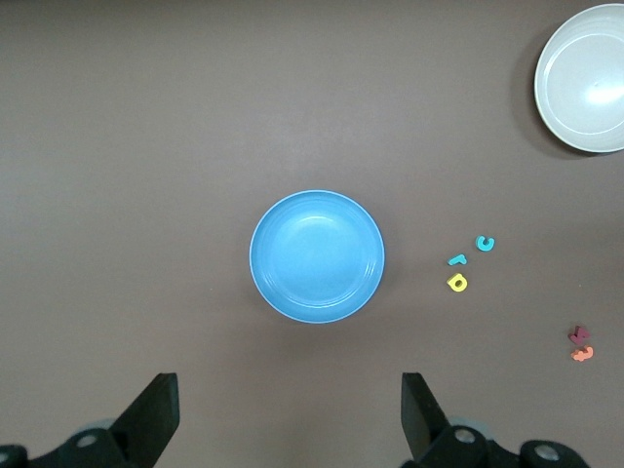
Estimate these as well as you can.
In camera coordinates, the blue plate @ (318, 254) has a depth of 56.9 cm.
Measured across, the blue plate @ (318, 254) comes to 19.8 cm.
